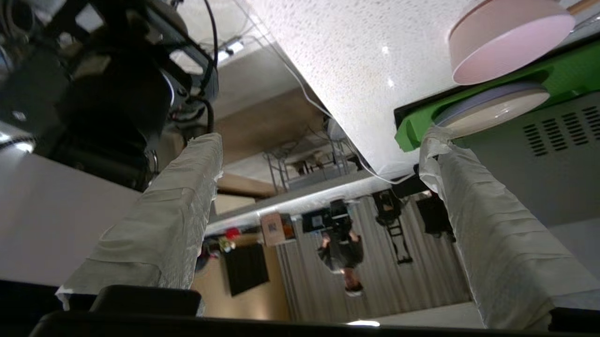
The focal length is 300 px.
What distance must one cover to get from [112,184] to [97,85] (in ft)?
0.287

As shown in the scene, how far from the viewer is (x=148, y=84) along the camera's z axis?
0.982 ft

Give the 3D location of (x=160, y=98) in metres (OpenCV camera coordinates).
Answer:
(-0.146, -0.074, 0.311)

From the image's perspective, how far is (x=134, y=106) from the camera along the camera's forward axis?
280 mm

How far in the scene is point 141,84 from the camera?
0.293 meters

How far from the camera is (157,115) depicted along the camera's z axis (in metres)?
0.302

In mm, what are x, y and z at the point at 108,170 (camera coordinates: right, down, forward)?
(-169, 1, 261)

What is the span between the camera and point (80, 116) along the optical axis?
251 millimetres

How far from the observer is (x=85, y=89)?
0.845 feet

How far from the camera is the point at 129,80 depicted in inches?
11.16

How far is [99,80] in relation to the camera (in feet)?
0.874
